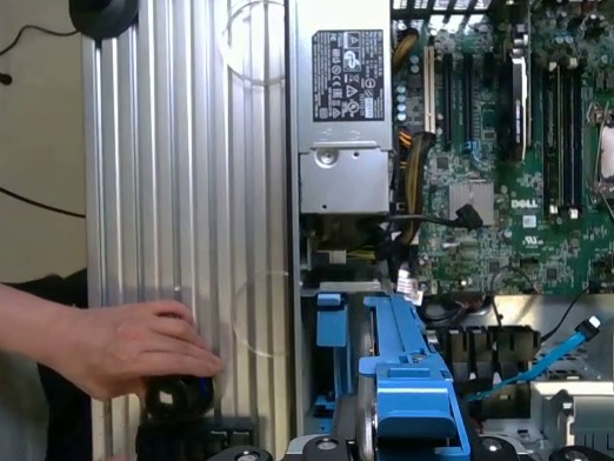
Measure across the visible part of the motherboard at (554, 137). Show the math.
Real size ≈ 29.7 cm
Edges: (554, 1), (556, 293)
Size in the image = √((556 - 554)² + (293 - 1)²) = 292 px
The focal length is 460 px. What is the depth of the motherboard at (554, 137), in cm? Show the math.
Depth = focal length · real size / size in the image = 460 · 29.7 / 292 = 46.8 cm
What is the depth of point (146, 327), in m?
0.44
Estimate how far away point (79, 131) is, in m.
1.39
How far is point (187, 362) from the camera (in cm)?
45.2
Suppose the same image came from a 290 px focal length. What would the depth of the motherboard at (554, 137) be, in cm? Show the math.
Depth = focal length · real size / size in the image = 290 · 29.7 / 292 = 29.5 cm
